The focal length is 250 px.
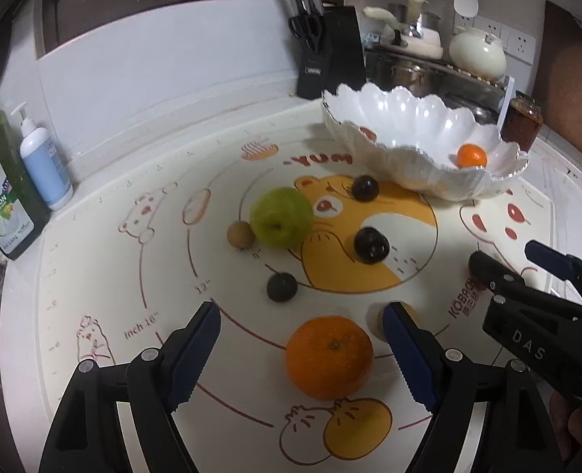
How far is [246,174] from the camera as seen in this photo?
28.1cm

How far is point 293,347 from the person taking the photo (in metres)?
0.117

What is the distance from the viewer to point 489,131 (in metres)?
0.272

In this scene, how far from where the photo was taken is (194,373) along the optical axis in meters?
0.080

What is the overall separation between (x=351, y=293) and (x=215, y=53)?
18.85 inches

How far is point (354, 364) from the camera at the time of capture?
10.5 centimetres

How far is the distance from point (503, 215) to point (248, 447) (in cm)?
34.8

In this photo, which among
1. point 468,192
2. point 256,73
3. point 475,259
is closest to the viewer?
point 475,259

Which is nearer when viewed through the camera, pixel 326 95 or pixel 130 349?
pixel 130 349

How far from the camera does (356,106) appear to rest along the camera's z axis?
0.338m

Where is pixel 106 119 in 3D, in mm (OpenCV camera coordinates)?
(-322, -202, 306)

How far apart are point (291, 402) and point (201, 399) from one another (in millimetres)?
55

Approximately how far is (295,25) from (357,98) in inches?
9.04

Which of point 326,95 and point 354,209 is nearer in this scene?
point 354,209

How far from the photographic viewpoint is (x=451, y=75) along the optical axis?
0.497 metres

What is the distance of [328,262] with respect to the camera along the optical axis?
191 mm

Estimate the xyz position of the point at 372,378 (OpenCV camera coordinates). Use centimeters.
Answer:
(4.9, 8.7, 12.8)

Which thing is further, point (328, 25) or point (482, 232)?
point (328, 25)

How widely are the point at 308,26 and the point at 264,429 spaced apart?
57.2cm

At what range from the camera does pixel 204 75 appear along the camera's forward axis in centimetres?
38.5

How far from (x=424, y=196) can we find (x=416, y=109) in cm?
21.4

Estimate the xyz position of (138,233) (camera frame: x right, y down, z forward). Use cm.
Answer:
(-15.7, -0.3, 22.0)

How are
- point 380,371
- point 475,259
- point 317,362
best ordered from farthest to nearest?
1. point 475,259
2. point 380,371
3. point 317,362
